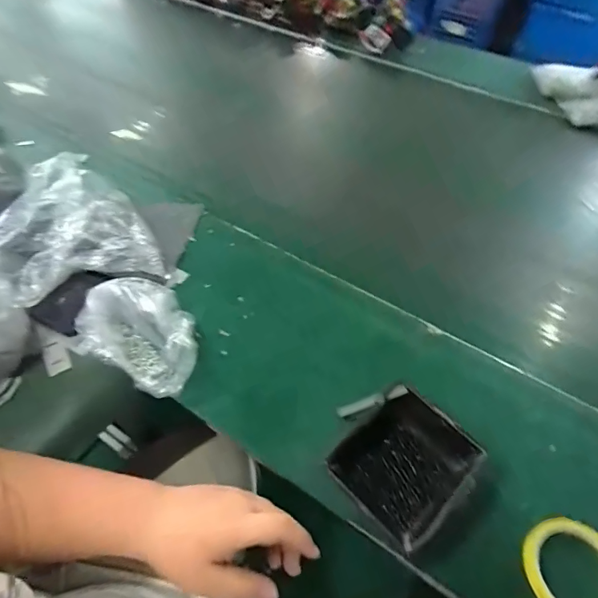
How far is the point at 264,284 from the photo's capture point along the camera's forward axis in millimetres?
629

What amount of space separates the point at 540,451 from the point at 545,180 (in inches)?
34.92

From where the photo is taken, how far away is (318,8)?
51.16 inches

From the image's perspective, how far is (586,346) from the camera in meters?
1.196

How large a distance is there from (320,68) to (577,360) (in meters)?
1.221

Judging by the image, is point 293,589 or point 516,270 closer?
point 293,589

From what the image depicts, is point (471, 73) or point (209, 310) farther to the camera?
point (471, 73)

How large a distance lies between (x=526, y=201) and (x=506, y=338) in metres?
0.595

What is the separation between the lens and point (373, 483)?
0.448 metres

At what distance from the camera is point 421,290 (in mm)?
737

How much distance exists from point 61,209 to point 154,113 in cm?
139.5

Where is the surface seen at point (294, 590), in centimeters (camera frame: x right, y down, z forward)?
(-0.7, 43.7, 62.5)

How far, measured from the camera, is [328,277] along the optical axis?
0.641 meters

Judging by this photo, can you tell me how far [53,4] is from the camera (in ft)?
4.872

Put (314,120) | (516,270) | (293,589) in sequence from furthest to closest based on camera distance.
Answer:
(314,120) → (516,270) → (293,589)

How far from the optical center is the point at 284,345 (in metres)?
0.573

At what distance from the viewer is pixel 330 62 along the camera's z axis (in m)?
1.380

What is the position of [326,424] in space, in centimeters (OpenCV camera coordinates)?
(3.2, 14.7, 49.0)

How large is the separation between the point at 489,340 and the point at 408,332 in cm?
24.7

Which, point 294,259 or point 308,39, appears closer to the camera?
point 294,259

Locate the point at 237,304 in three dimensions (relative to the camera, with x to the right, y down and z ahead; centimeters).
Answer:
(-8.9, 0.8, 60.8)

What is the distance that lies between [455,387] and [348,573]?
343 mm

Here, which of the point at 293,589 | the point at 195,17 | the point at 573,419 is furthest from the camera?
the point at 195,17
